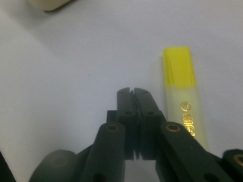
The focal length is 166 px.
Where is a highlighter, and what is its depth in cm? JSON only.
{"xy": [182, 94], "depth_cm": 13.0}
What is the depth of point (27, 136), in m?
0.14
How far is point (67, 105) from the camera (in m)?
0.15
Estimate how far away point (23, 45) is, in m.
0.19
